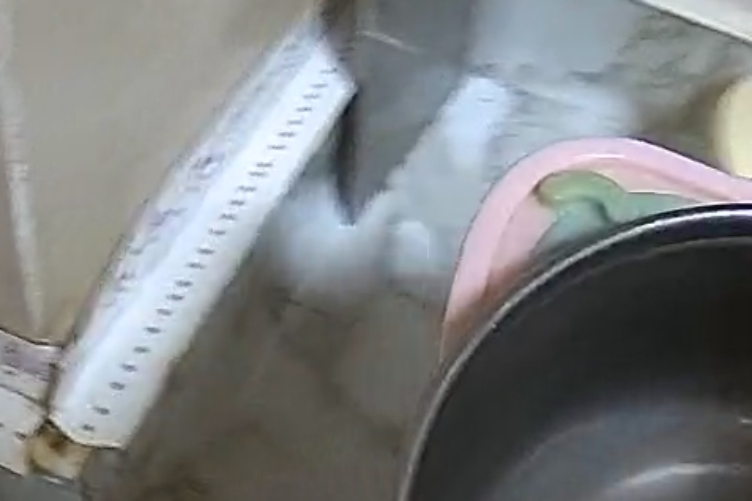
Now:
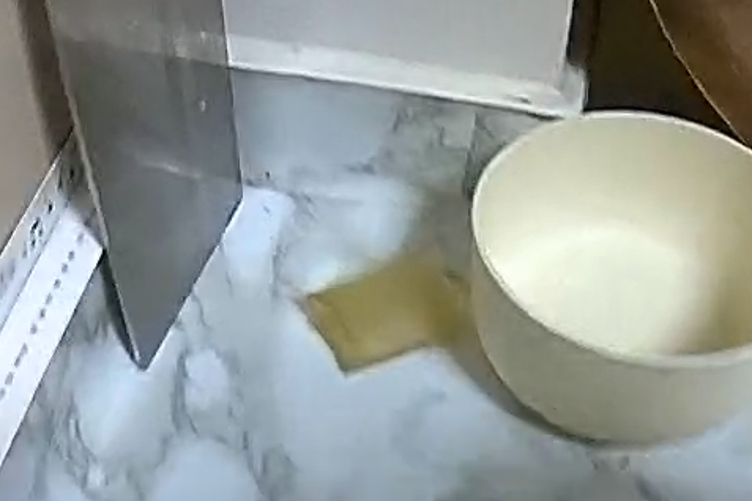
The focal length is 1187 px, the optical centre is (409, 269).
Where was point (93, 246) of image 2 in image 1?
[344, 83]
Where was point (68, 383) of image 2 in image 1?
[280, 220]
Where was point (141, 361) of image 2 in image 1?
[348, 217]
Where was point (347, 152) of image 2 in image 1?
[577, 57]
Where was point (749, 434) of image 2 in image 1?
out of view
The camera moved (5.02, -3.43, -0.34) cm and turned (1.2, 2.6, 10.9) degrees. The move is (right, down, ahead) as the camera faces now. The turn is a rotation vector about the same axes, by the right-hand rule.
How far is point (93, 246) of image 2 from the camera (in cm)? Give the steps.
Same point in image 1: (344, 83)
Lens distortion: small
Corrected for the turn = (344, 83) rotated by (-1.2, -2.6, -10.9) degrees = (259, 128)
Parallax in x = 259 − 93 = 166 px
Pixels from centre = 259 − 409 = -150 px
Depth = (focal length × move right − pixels from centre × move ahead) / parallax = (1187 × 5.02 − (-150) × (-0.34)) / 166 = (5958.74 − 51) / 166 = 5907.74 / 166 = 35.6 cm
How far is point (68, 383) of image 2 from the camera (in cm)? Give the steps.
Same point in image 1: (280, 220)
Lens distortion: too large to triangulate
Depth ≈ 35.2 cm
